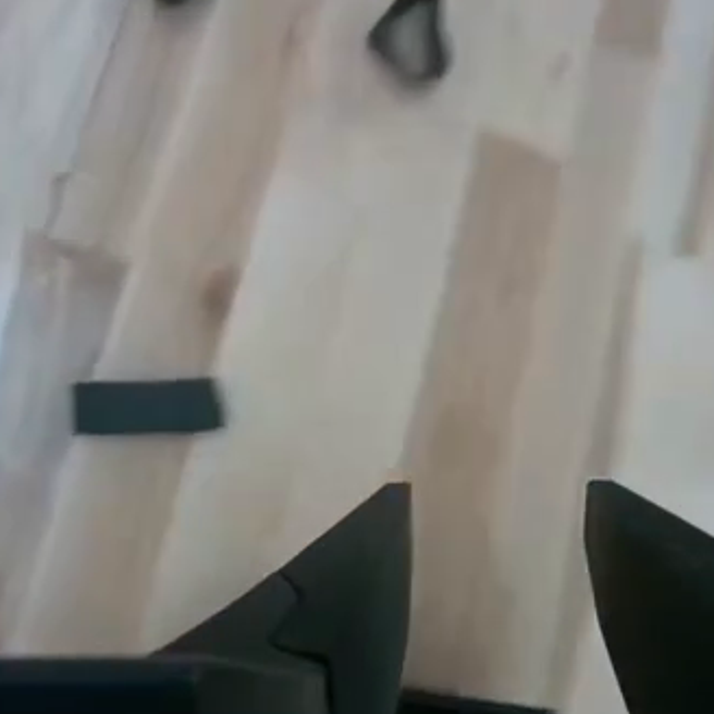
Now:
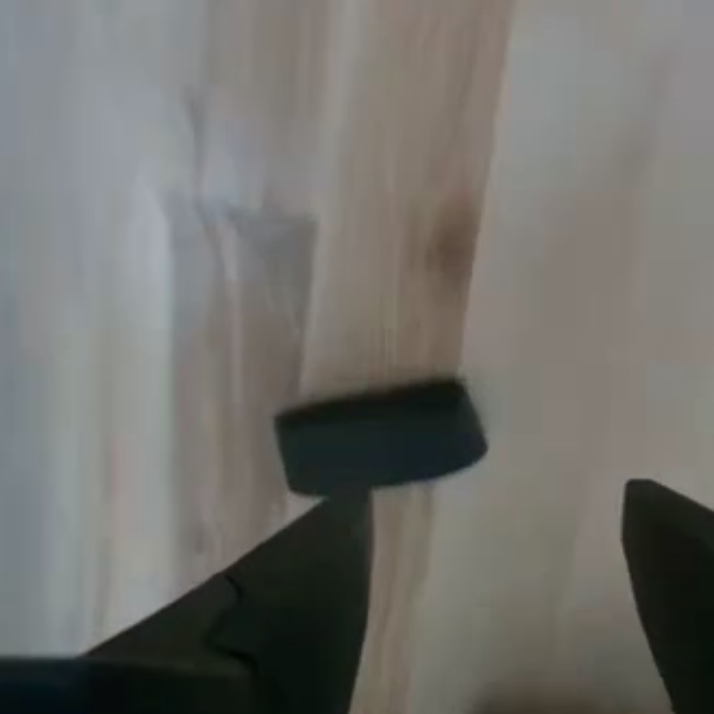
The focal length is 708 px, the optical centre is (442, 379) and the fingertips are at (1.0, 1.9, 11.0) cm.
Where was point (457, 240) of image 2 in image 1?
[221, 294]
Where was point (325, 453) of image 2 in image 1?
[110, 411]
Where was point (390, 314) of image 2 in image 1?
[169, 331]
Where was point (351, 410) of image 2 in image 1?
[133, 386]
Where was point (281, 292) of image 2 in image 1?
[94, 306]
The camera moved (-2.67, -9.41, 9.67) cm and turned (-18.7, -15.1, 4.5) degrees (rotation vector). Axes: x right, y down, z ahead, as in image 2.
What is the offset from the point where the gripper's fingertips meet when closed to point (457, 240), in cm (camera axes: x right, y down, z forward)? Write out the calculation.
In image 1: (221, 294)
Lens distortion: small
With the camera's turn undone = (221, 294) rotated by (18.7, 15.1, -4.5) degrees = (389, 62)
Parallax in y = 62 - 240 = -178 px
Pixels from centre = 62 - 379 = -317 px
Depth = (focal length * move down - pixels from centre * move ahead) / parallax = (708 * (-9.41) - (-317) * 9.67) / (-178) = (-6662.28 - (-3065.39)) / (-178) = -3596.89 / (-178) = 20.2 cm
Right of the camera = (x - centre x) * depth / focal length = (457 - 442) * 20.2 / 708 = 0.4 cm
Down from the camera = (y - centre y) * depth / focal length = (240 - 379) * 20.2 / 708 = -4.0 cm
Offset = (right, down, depth) - fingertips = (0.4, -4.0, 20.2) - (1.0, 1.9, 11.0) = (-0.6, -5.9, 9.2) cm
Between the fingers? no
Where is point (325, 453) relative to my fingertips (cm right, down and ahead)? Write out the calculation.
In image 1: (110, 411)
Lens distortion: small
With the camera's turn undone = (110, 411) rotated by (18.7, 15.1, -4.5) degrees = (305, 199)
Parallax in y = 199 - 453 = -254 px
Pixels from centre = 199 - 379 = -180 px
Depth = (focal length * move down - pixels from centre * move ahead) / parallax = (708 * (-9.41) - (-180) * 9.67) / (-254) = (-6662.28 - (-1740.6)) / (-254) = -4921.68 / (-254) = 19.4 cm
Right of the camera = (x - centre x) * depth / focal length = (325 - 442) * 19.4 / 708 = -3.2 cm
Down from the camera = (y - centre y) * depth / focal length = (453 - 379) * 19.4 / 708 = 2.0 cm
Offset = (right, down, depth) - fingertips = (-3.2, 2.0, 19.4) - (1.0, 1.9, 11.0) = (-4.2, 0.1, 8.4) cm
Between the fingers? no
